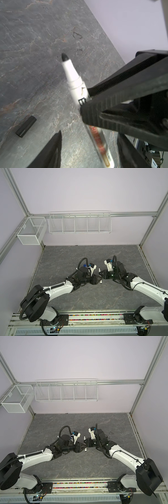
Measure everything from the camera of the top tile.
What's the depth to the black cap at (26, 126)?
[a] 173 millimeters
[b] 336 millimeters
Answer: [a] 173 millimeters
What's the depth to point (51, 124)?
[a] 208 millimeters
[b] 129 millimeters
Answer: [a] 208 millimeters
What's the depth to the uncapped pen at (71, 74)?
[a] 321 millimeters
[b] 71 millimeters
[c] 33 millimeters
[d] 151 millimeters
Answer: [b] 71 millimeters
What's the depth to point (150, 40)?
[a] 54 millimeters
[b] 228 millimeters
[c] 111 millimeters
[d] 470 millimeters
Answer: [d] 470 millimeters
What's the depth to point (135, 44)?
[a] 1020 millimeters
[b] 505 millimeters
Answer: [b] 505 millimeters
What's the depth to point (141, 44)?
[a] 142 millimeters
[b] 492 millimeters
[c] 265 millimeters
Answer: [b] 492 millimeters
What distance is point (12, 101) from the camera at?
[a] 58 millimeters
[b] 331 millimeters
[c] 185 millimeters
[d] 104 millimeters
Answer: [c] 185 millimeters
